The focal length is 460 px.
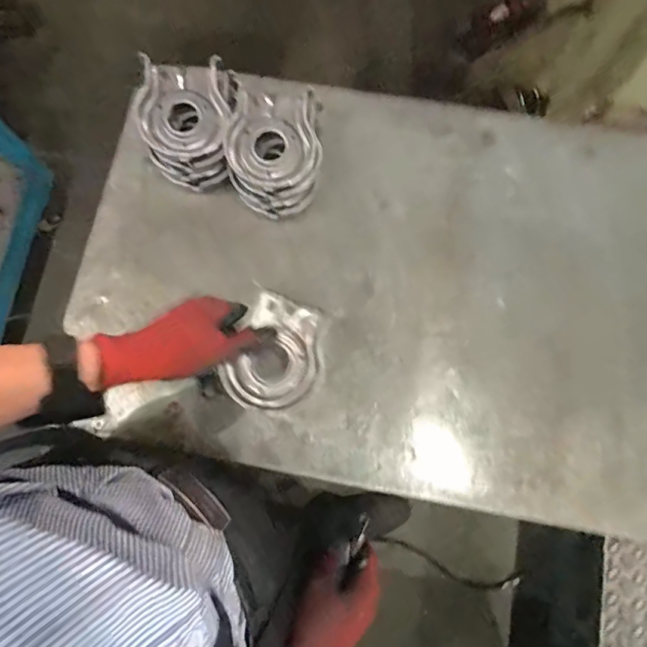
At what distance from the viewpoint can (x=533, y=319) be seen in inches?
21.96

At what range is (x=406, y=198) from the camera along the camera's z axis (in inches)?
23.25

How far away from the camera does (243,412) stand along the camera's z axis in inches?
21.20

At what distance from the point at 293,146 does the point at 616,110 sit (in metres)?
0.46

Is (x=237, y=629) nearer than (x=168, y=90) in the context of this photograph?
Yes

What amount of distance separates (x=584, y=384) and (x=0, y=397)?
57.5 cm

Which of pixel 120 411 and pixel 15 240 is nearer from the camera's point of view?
pixel 120 411

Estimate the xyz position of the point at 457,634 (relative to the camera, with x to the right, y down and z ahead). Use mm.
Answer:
(328, 761, 1138)

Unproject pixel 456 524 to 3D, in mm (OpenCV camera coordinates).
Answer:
(365, 552, 1277)

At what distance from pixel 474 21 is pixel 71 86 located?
4.465 feet

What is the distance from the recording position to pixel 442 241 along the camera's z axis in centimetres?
57.6

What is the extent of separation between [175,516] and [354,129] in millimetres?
506

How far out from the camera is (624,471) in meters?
0.51

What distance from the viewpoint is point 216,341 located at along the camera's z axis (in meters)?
0.43

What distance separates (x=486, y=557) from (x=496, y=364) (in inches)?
35.24

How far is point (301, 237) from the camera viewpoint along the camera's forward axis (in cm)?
58.2

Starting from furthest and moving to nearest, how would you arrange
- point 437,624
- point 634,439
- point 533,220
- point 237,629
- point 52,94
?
point 52,94
point 437,624
point 533,220
point 634,439
point 237,629

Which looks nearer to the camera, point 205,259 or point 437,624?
point 205,259

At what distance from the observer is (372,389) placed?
1.792ft

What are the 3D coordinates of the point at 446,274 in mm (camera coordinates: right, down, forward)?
(151, -60, 569)

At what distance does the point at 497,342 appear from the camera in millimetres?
549

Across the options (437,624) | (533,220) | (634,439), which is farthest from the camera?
(437,624)

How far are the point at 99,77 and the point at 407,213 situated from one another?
1550 mm
